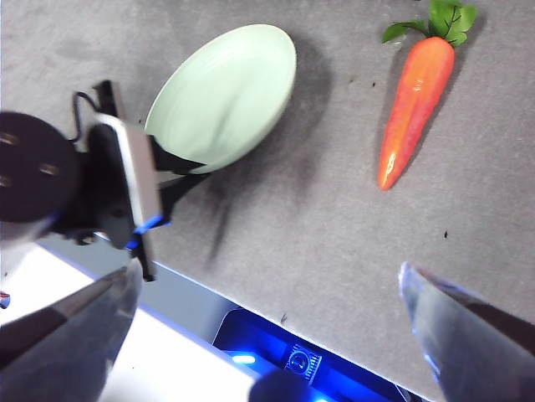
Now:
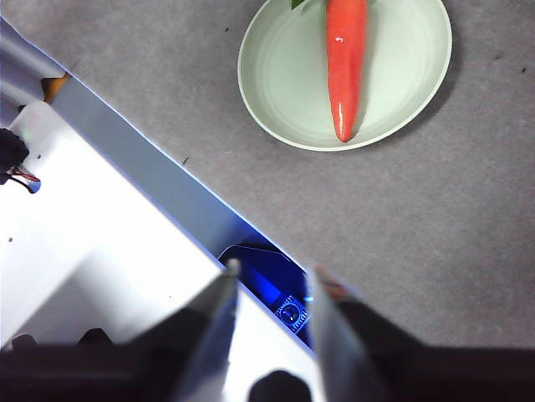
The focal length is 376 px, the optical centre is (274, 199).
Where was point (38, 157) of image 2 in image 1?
[5, 275]
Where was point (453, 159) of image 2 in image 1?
[338, 173]
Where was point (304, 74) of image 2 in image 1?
[207, 139]
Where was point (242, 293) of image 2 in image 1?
[195, 345]
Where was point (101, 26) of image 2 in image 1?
hidden
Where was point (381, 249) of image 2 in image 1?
[301, 268]
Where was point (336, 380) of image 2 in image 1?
on the gripper
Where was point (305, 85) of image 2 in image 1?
[210, 148]
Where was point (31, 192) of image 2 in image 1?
[3, 308]
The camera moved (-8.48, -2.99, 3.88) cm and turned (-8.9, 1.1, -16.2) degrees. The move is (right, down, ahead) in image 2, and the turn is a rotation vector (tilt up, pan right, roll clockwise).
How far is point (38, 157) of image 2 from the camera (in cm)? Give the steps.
Match in image 1: (5, 275)
Lens distortion: small
With the camera's turn undone = (5, 275) rotated by (8.9, -1.1, 16.2) degrees = (-7, 138)
Disparity in x = -7 - 38 = -45 px
Pixels from centre = -7 - 274 = -281 px
Depth = (focal length · move right - pixels from centre · move ahead) / disparity = (376 · (-8.48) - (-281) · 3.88) / (-45) = (-3188.48 - (-1090.28)) / (-45) = -2098.2 / (-45) = 46.6 cm
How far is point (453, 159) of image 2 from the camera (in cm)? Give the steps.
Match in image 1: (338, 173)
Lens distortion: small
With the camera's turn undone = (338, 173) rotated by (8.9, -1.1, 16.2) degrees = (345, 133)
Disparity in x = 345 - 453 = -108 px
Pixels from centre = 345 - 274 = 71 px
Depth = (focal length · move right - pixels from centre · move ahead) / disparity = (376 · (-8.48) - 71 · 3.88) / (-108) = (-3188.48 - 275.48) / (-108) = -3463.96 / (-108) = 32.1 cm
